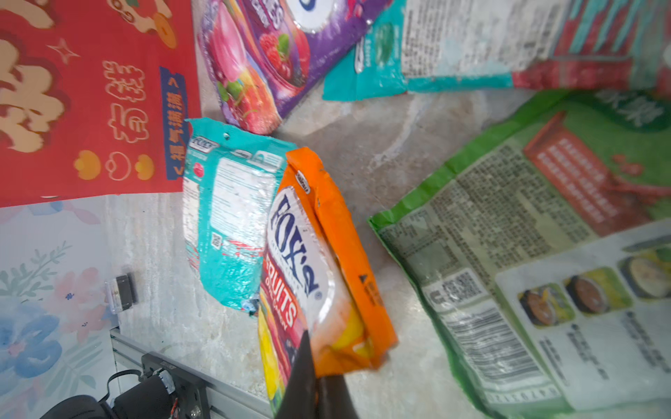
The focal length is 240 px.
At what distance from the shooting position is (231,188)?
0.616 ft

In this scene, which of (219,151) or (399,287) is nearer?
(399,287)

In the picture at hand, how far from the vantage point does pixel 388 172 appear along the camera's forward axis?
14.8 cm

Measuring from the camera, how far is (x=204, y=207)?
0.209 m

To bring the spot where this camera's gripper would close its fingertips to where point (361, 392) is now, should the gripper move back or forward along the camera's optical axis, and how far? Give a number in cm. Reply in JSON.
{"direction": "back", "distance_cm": 3.2}

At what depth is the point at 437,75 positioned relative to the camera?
11.3 centimetres

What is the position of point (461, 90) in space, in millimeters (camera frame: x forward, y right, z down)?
(118, 73, -57)

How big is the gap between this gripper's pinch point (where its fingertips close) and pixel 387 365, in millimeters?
99

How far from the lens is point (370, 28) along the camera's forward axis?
0.129 metres

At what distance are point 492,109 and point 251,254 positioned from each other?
17.8 cm

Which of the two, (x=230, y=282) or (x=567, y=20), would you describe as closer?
(x=567, y=20)

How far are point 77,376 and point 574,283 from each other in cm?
79.9

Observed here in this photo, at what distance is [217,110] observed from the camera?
0.240m

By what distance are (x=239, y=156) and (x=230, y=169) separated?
0.012 metres

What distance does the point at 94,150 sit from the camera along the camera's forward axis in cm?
18.1

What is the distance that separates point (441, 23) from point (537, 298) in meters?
0.122

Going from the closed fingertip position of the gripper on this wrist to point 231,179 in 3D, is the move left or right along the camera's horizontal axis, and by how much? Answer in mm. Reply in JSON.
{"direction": "left", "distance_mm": 67}

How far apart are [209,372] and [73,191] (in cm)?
25.1

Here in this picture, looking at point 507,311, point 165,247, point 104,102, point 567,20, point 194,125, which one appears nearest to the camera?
point 567,20

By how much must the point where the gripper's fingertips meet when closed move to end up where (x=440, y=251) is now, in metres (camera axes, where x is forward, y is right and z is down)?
(0.028, 0.065, -0.030)

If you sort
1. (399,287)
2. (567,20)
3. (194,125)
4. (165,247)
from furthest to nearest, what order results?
(165,247), (194,125), (399,287), (567,20)

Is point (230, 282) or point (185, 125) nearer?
point (230, 282)

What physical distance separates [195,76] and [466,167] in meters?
0.269

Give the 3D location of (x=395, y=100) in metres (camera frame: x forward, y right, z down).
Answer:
(0.141, 0.047, -0.062)

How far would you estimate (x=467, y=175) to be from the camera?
118 mm

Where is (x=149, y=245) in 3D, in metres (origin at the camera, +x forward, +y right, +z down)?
(0.371, -0.264, 0.053)

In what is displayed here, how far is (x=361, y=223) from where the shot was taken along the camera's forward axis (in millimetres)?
162
